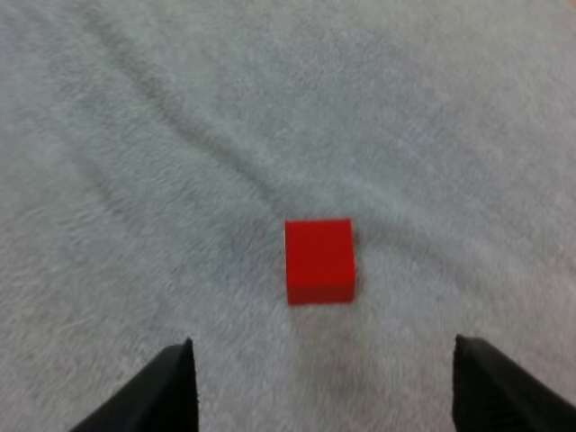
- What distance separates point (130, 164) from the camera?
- 14.8 inches
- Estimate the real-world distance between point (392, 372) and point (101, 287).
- 7.1 inches
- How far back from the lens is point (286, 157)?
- 14.9 inches
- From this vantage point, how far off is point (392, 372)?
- 12.4 inches
